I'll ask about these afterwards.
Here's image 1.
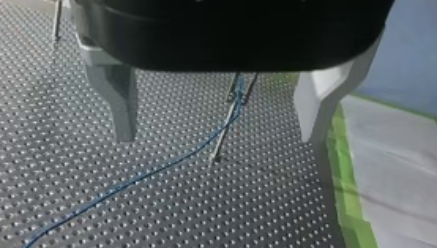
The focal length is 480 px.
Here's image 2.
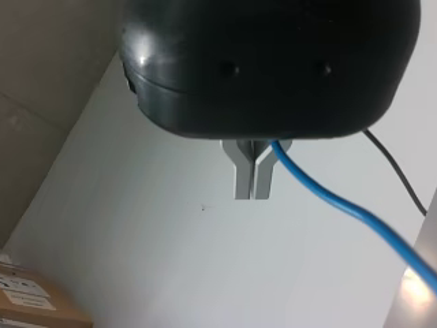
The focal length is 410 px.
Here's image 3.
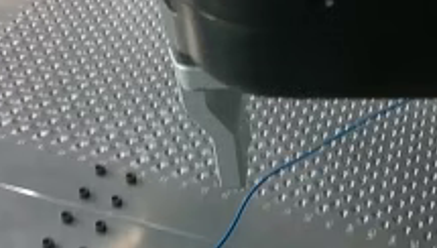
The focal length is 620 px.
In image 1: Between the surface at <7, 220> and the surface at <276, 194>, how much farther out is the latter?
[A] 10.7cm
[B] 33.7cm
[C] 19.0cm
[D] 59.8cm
[C] 19.0cm
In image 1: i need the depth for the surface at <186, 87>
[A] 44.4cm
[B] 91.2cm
[B] 91.2cm
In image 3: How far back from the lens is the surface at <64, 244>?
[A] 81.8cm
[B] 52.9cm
[B] 52.9cm
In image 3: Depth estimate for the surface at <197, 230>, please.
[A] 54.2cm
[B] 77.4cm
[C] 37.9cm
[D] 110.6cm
[A] 54.2cm
